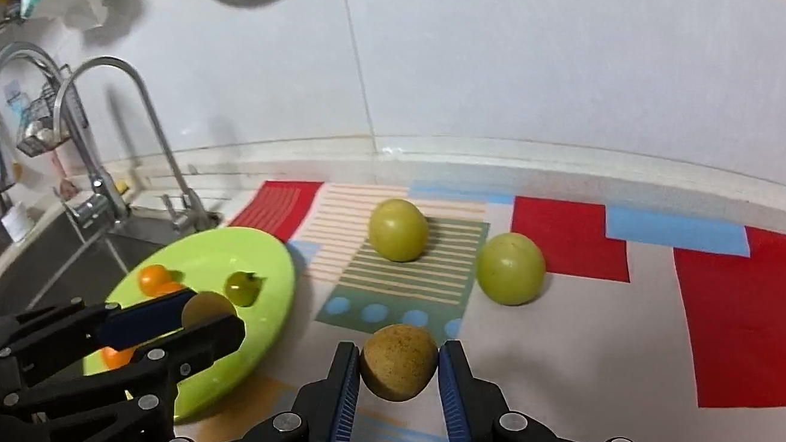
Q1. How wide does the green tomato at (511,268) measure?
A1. The breadth of the green tomato at (511,268) is about 0.047m.

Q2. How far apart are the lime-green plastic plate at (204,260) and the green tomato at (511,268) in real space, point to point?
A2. The distance separating the lime-green plastic plate at (204,260) and the green tomato at (511,268) is roughly 0.285m.

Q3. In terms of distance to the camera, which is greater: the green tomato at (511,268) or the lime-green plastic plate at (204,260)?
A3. Ranking the green tomato at (511,268) and the lime-green plastic plate at (204,260) by depth, the farther comes out as the lime-green plastic plate.

